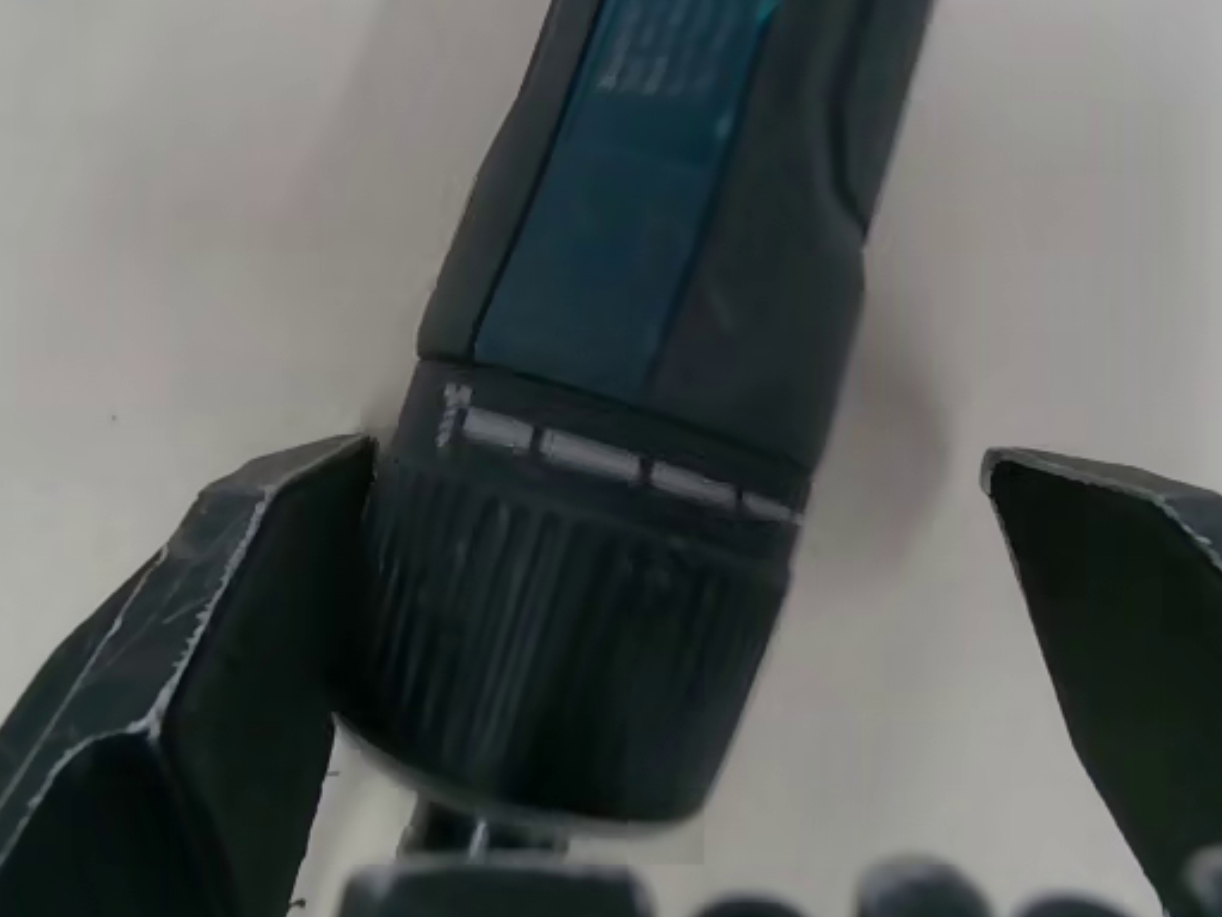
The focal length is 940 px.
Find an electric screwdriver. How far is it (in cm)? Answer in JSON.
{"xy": [597, 464], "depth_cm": 7.7}
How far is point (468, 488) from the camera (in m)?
0.08
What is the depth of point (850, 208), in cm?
8.6
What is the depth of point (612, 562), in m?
0.08
